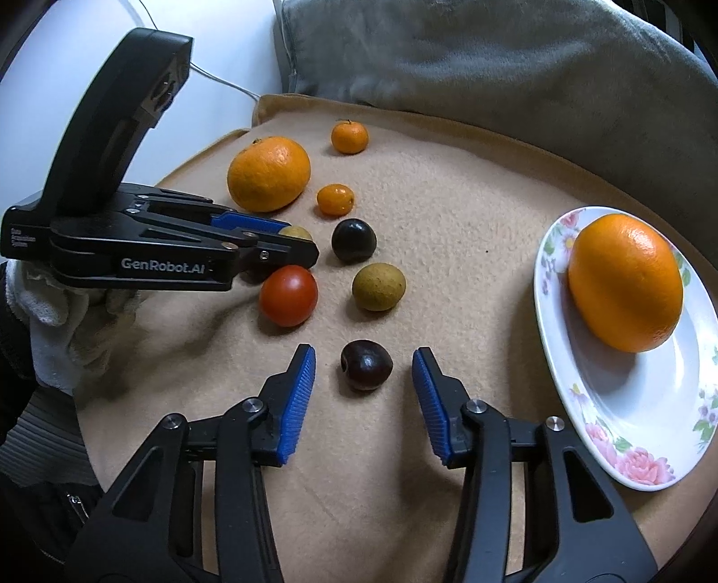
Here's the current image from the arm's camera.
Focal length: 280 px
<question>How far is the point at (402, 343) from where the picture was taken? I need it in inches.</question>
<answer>It's roughly 5.4 in from the lens.</answer>
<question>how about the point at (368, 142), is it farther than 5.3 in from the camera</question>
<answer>yep</answer>
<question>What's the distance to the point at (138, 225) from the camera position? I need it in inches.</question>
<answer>The camera is 3.1 in from the point at (138, 225).</answer>
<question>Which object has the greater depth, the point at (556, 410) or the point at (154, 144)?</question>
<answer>Farther: the point at (154, 144)</answer>
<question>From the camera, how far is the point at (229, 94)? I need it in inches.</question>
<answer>That's 11.7 in.</answer>
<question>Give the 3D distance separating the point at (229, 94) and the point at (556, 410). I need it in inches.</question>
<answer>approx 19.0 in</answer>
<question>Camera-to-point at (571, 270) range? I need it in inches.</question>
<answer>It's about 4.4 in away.</answer>
